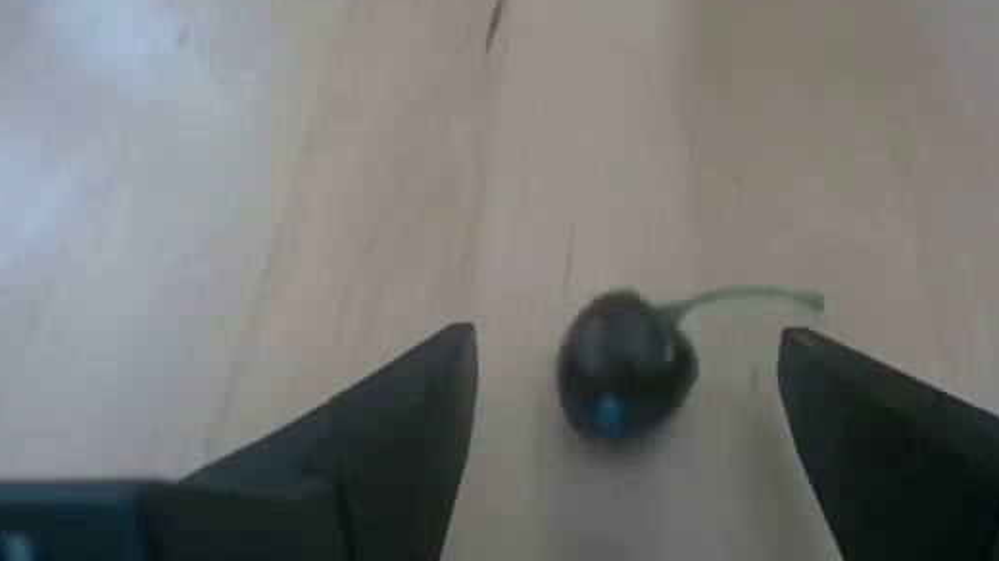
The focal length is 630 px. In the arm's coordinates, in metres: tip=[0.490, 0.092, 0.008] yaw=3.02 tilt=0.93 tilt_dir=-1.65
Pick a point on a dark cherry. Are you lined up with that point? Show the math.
Dark cherry: pixel (625, 364)
Spot straight below the gripper: (640, 367)
Offset right in the image ≈ -0.003 m
Offset up in the image ≈ 0.001 m
Image right, in the arm's axes = (cos(yaw), sin(yaw)) = (cos(3.02), sin(3.02)) = (-0.993, 0.121)
Image up, in the arm's axes = (-sin(yaw), cos(yaw)) = (-0.121, -0.993)
Move = offset right * image right + offset up * image up = -0.003 * (-0.993, 0.121) + 0.001 * (-0.121, -0.993) = (0.003, -0.001) m
Goal = tip + move = (0.490, 0.092) + (0.003, -0.001) = (0.493, 0.091) m
Distance to move = sqrt(0.003^2 + (-0.001)^2) = 0.003 m
Lined up (within 0.02 m)? 0.003 < 0.02, so yes
